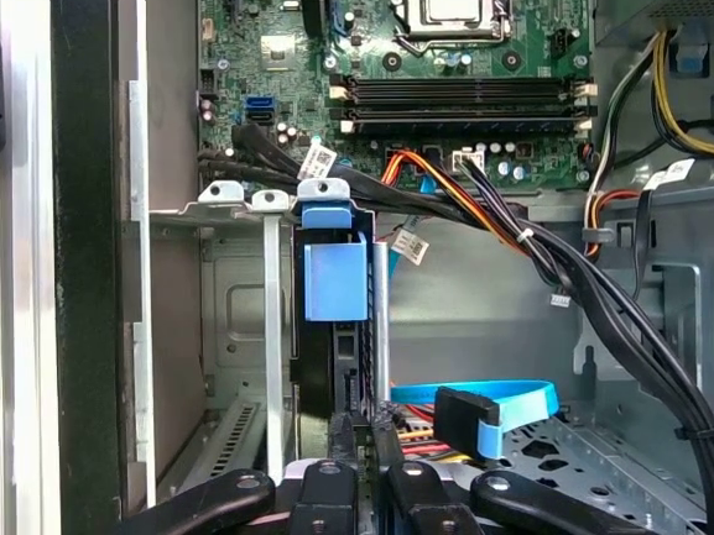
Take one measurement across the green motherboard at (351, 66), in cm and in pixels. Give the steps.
True span ≈ 24.3 cm
Edges: (201, 66), (589, 66)
Span in the image = 589 - 201 = 388 px
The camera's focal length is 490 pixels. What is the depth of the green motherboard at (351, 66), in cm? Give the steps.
Depth = focal length * true span / span in the image = 490 * 24.3 / 388 = 30.7 cm
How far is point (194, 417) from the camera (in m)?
0.28
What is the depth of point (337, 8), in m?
0.30
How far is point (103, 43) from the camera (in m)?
0.15
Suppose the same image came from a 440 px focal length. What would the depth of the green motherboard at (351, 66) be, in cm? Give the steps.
Depth = focal length * true span / span in the image = 440 * 24.3 / 388 = 27.6 cm
